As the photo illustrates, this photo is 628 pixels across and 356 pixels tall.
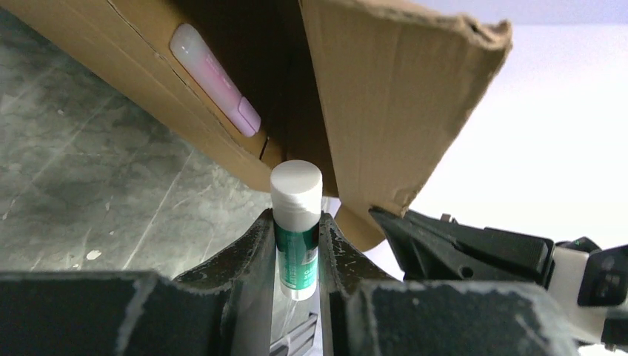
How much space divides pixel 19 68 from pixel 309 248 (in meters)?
0.151

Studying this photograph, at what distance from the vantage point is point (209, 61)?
0.224m

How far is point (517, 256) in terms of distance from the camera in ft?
0.740

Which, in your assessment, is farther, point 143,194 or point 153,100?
point 143,194

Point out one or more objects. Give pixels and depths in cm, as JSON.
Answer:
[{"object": "pale pink tube", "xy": [215, 78], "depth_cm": 23.2}]

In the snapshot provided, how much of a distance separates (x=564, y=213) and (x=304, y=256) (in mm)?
706

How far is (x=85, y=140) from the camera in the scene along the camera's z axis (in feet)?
0.558

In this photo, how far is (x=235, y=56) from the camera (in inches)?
11.30

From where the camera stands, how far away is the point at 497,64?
0.225 ft

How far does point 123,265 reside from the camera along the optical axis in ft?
0.672

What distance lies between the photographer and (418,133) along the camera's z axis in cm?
10.9

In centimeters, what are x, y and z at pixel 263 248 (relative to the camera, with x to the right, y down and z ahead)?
(-1.6, 2.1, 10.0)

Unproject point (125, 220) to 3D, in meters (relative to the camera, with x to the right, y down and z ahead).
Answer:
(-0.119, 0.026, 0.201)

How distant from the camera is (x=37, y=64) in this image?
14.5 cm

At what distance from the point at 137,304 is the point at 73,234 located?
17.9 cm

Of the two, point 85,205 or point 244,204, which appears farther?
point 244,204

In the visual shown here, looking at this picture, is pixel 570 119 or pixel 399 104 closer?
pixel 399 104

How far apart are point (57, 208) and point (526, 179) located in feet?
2.404
